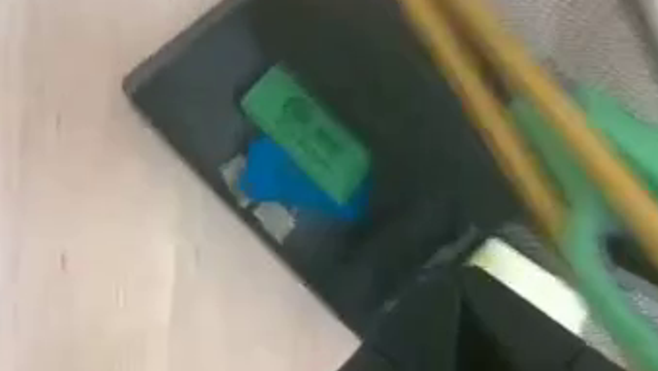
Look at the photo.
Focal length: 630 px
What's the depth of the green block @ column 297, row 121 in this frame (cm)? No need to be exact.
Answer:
20
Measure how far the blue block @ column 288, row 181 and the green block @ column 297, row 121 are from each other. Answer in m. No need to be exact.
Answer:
0.02
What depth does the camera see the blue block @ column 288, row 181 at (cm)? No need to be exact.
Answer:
21
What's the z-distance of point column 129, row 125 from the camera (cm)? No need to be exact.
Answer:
20
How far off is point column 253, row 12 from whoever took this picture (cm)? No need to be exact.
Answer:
19
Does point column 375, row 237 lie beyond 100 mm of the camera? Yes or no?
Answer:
Yes
